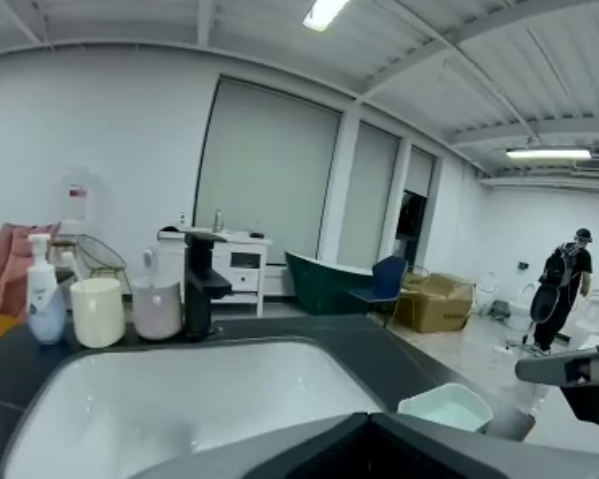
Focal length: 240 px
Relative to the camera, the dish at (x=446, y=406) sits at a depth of 0.7 feet.
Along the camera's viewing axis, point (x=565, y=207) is 8.4 feet out.
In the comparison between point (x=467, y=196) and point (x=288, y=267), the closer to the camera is point (x=288, y=267).
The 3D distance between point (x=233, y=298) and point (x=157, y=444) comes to 7.2 feet.
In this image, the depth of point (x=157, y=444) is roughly 1.0 feet.
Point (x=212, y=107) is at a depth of 9.3 feet.
